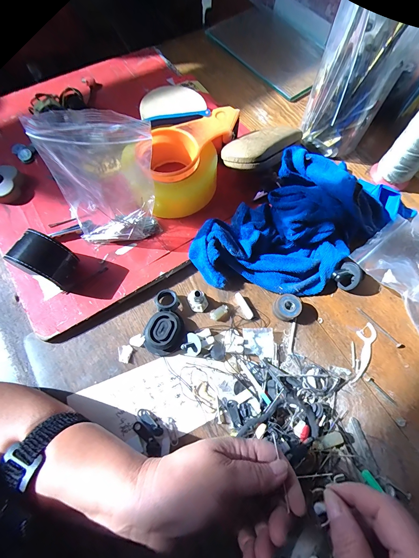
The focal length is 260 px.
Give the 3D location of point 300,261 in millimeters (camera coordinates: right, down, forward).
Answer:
(113, -22, 327)

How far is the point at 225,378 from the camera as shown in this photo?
29.2cm

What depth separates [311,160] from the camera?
1.084 feet

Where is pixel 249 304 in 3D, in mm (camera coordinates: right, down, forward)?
(49, 32, 326)

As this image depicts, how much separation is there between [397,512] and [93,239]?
37.4 centimetres

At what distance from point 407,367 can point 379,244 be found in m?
0.149

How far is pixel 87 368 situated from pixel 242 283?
0.204 m

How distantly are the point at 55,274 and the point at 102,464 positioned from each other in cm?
19.6

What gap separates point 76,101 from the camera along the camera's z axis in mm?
406

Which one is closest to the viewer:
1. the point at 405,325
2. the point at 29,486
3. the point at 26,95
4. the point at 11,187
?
the point at 29,486

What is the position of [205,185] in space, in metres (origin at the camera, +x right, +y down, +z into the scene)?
(-0.005, -0.124, 0.347)

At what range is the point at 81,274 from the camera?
1.043ft

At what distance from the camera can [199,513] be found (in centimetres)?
17.0

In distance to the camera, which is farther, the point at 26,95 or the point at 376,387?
the point at 26,95

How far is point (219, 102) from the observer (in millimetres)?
455

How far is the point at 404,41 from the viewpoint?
0.954 ft

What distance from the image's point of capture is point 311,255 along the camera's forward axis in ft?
1.111

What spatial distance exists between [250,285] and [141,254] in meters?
0.145

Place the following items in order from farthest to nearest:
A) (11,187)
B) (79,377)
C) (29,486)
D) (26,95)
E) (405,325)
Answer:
(26,95), (11,187), (405,325), (79,377), (29,486)

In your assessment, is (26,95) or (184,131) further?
(26,95)

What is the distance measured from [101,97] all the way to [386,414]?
0.619m

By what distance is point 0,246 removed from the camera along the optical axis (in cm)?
34.6
